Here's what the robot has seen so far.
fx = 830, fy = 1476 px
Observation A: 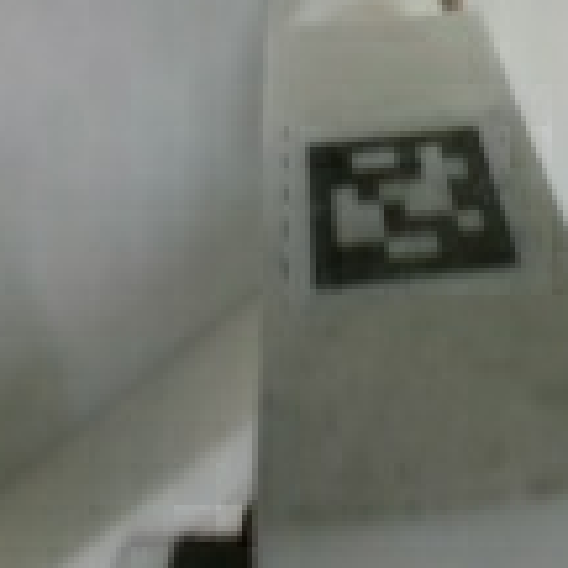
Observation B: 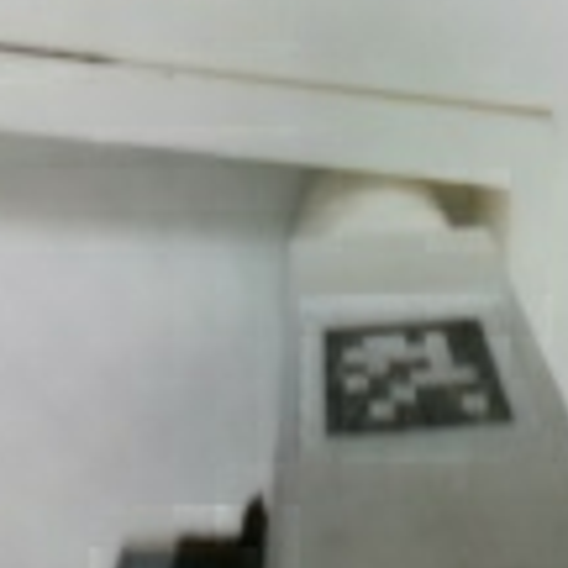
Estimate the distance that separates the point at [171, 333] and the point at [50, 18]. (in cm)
Approximately 4.8 centimetres.

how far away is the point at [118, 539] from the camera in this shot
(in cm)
Approximately 17.2 centimetres.

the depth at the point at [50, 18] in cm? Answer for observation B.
Approximately 12.8 centimetres.

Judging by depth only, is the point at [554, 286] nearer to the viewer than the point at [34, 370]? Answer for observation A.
Yes.

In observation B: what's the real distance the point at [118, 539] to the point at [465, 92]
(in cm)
Approximately 8.7 centimetres.

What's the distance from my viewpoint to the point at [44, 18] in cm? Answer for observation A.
Approximately 16.0 centimetres.

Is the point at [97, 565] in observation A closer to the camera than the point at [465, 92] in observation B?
No.

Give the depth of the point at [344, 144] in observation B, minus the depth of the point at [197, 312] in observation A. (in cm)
-4.5 centimetres.

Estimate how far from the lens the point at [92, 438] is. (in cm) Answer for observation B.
Approximately 16.9 centimetres.

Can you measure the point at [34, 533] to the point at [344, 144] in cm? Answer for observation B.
Approximately 8.0 centimetres.

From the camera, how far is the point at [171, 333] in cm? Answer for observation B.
Approximately 16.5 centimetres.

